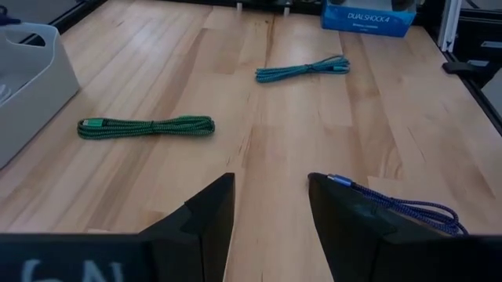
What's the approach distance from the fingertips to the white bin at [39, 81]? Approx. 8.4 in.
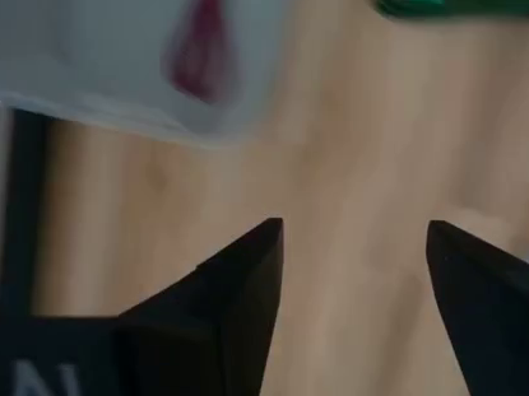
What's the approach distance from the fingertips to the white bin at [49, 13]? Approx. 6.0 in.
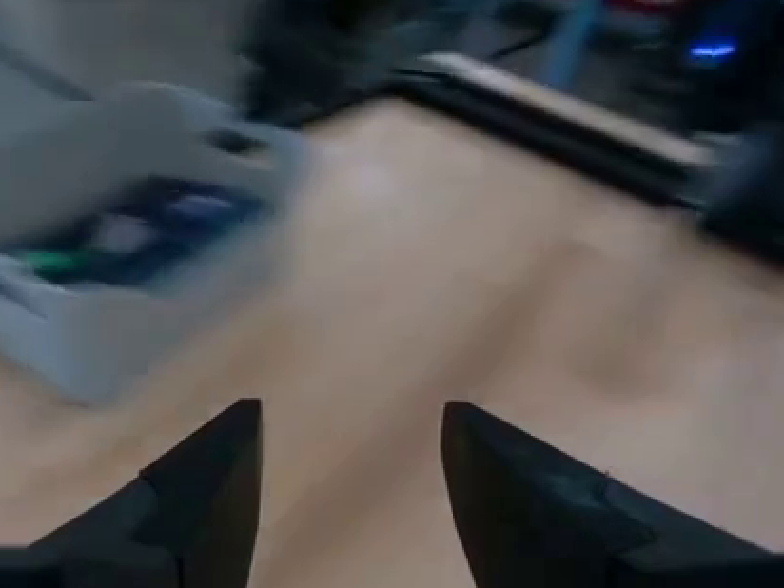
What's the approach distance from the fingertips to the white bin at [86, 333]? Approx. 7.0 in.
